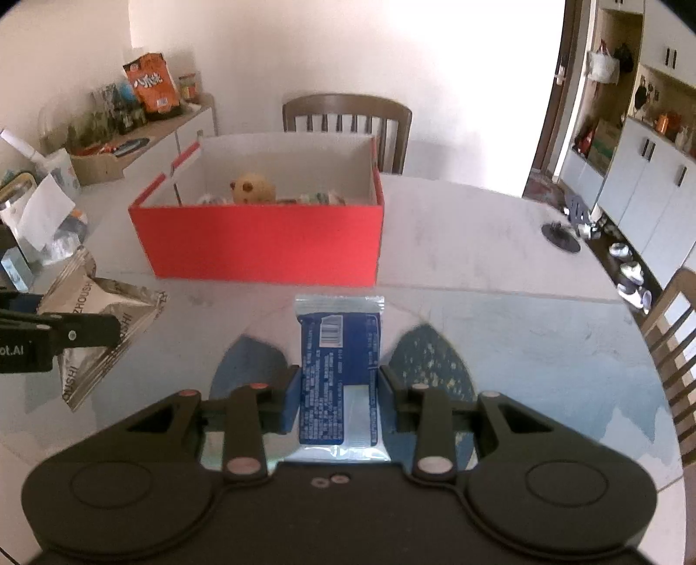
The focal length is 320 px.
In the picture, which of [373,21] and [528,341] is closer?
[528,341]

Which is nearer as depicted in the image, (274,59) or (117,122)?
(117,122)

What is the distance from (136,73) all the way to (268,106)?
1.698 feet

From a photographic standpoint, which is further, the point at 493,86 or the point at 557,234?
the point at 493,86

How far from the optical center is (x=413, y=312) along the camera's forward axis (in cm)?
34.5

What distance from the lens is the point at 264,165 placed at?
18.30 inches

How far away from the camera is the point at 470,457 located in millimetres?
226

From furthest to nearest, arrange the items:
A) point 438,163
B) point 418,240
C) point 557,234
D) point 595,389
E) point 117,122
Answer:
point 438,163 > point 117,122 > point 557,234 > point 418,240 > point 595,389

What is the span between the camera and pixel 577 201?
41.9 cm

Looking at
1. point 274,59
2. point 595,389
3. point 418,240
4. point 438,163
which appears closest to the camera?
point 595,389

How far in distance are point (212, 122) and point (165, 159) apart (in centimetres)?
36.7

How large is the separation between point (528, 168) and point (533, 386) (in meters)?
1.201

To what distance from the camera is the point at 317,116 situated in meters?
1.038

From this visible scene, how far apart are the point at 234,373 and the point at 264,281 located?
12.3 centimetres

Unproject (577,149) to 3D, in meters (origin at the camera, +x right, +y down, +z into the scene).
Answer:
(2.017, -1.275, 2.013)

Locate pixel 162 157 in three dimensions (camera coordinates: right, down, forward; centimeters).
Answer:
(-51.3, -40.1, 76.4)

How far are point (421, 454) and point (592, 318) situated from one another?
43.0 centimetres

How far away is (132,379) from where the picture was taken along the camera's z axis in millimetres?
271

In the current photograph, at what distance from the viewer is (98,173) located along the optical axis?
0.581 metres

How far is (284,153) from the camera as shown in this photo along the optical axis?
0.449m

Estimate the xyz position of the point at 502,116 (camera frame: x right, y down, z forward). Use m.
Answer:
(0.608, -0.685, 0.975)

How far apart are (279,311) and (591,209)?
2739 mm

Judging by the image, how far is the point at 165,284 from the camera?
0.364 meters
